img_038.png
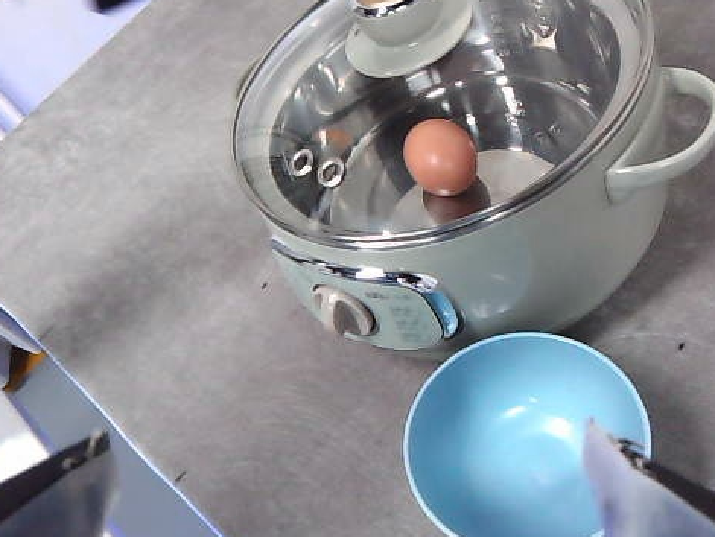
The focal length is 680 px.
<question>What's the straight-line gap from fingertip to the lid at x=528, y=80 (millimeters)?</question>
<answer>380</answer>
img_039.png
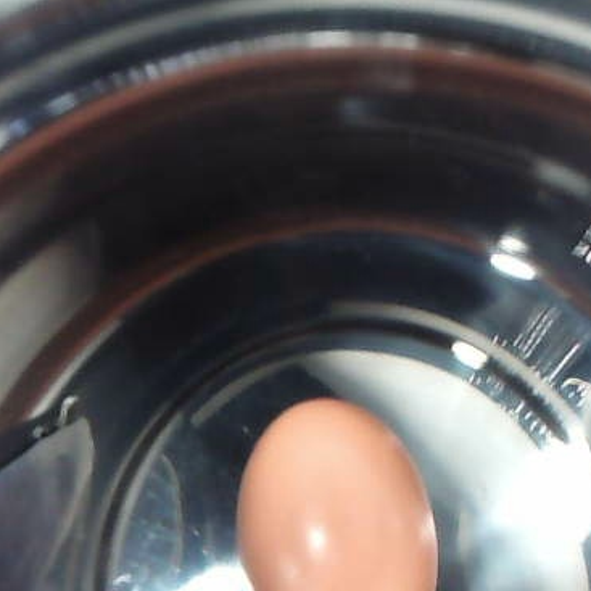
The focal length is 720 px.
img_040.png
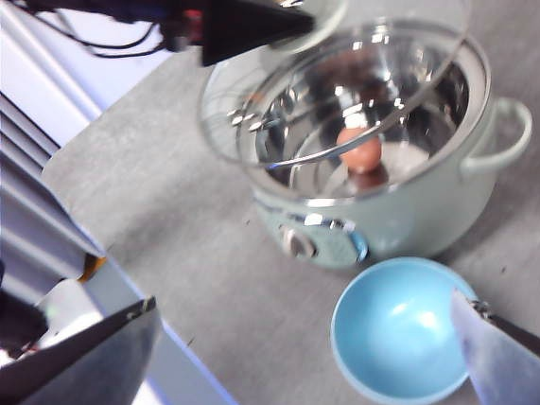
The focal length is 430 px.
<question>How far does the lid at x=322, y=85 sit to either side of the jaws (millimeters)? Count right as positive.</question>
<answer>14</answer>
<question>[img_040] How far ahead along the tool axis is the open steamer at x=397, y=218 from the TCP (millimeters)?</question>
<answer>208</answer>
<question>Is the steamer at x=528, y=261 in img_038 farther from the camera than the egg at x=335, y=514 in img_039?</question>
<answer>Yes.</answer>
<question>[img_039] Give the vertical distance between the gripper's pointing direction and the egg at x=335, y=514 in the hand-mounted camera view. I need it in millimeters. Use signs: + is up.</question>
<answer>-22</answer>
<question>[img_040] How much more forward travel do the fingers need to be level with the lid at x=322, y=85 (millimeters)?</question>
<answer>372</answer>
